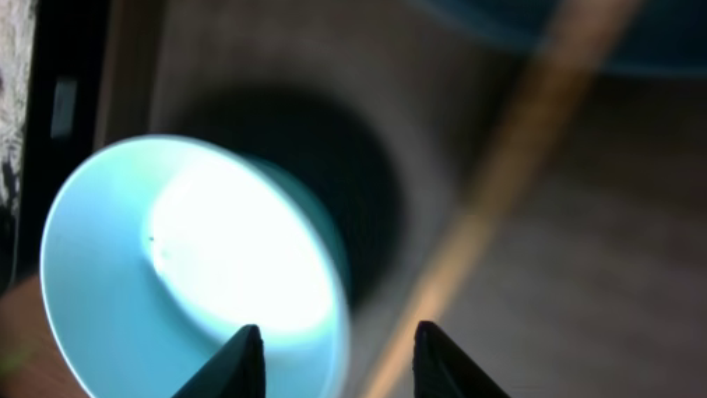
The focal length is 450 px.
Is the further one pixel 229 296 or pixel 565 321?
pixel 229 296

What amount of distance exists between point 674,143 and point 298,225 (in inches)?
4.85

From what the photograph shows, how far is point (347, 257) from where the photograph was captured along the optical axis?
0.185 m

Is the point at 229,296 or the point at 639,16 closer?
the point at 639,16

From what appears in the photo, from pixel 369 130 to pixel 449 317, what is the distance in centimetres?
7.9

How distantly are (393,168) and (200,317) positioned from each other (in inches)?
4.44

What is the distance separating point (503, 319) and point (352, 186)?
0.251 feet

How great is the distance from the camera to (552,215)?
6.43 inches

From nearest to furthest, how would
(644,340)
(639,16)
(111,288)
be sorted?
(639,16) < (644,340) < (111,288)

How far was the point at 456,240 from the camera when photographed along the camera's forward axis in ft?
0.568

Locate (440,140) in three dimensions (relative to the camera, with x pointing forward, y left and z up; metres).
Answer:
(0.167, -0.032, 0.021)

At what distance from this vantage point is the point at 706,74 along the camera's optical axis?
145 mm

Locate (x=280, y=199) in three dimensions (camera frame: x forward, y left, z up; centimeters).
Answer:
(13.5, 2.2, 0.0)

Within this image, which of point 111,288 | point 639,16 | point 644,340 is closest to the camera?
point 639,16

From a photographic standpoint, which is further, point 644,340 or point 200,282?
point 200,282

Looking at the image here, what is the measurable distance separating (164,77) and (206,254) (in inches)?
3.08

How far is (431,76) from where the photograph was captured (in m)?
0.163

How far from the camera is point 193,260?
0.653 feet

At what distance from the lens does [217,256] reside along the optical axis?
0.640 feet

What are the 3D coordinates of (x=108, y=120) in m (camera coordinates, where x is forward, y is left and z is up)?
(0.187, 0.105, 0.033)

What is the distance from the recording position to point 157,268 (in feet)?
0.672

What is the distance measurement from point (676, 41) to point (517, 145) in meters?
0.055

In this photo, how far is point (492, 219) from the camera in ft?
0.552
